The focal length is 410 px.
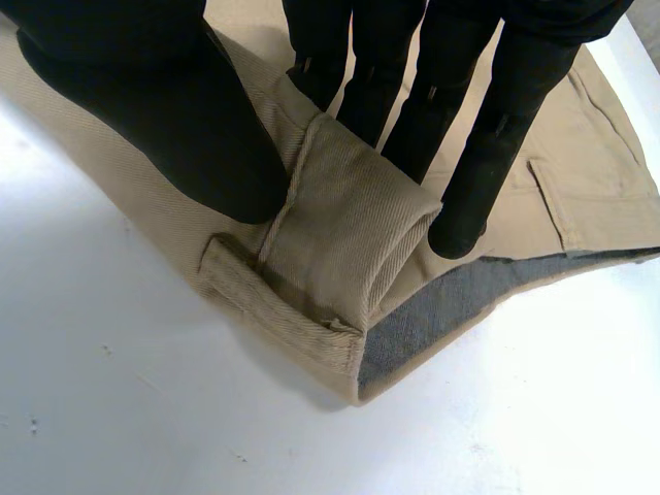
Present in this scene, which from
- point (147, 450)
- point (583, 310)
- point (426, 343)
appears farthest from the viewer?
point (583, 310)

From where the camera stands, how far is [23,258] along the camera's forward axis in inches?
4.38

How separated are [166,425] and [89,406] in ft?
0.07

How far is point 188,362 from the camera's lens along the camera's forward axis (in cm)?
11.9

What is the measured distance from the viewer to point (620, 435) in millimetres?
206

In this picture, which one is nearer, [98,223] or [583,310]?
[98,223]

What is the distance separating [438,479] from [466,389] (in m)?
0.04

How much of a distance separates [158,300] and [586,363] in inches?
8.52

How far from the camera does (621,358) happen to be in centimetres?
23.4

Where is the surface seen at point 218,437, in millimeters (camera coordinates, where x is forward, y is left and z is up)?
(117, 31, -56)

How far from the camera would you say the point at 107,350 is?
11.2cm

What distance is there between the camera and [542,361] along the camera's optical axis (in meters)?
0.20

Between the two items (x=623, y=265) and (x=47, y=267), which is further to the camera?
(x=623, y=265)

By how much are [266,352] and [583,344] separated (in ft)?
0.61

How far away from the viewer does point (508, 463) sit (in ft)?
0.54

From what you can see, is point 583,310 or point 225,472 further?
point 583,310

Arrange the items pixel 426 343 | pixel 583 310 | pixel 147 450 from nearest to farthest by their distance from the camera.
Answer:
pixel 147 450, pixel 426 343, pixel 583 310

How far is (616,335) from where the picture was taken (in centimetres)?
24.0

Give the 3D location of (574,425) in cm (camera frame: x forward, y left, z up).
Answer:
(19.2, -11.8, -8.6)

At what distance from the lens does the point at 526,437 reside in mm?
175

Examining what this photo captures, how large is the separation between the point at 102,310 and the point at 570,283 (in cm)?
23.8

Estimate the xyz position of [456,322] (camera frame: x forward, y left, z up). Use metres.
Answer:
(0.176, -0.056, -0.034)
